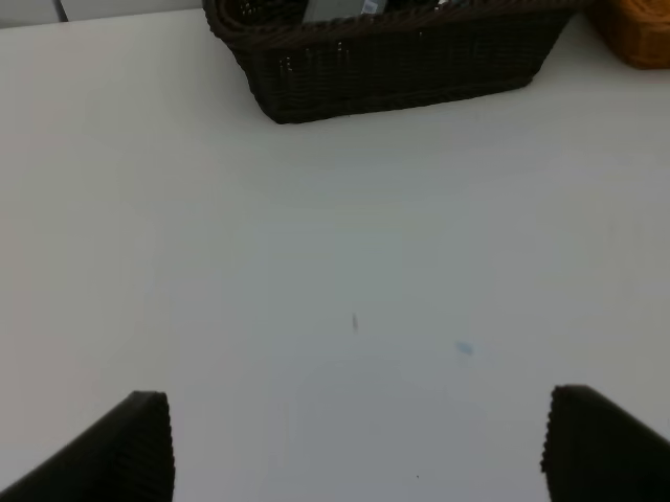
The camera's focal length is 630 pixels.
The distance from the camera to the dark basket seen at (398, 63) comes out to 516 millimetres.
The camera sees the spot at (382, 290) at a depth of 457 millimetres.
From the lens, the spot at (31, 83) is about 606 millimetres away.
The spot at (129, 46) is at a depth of 644 millimetres.
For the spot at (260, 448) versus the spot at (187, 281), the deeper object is the spot at (187, 281).
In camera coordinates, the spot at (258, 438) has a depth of 388 millimetres.
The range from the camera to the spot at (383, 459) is 380 millimetres.
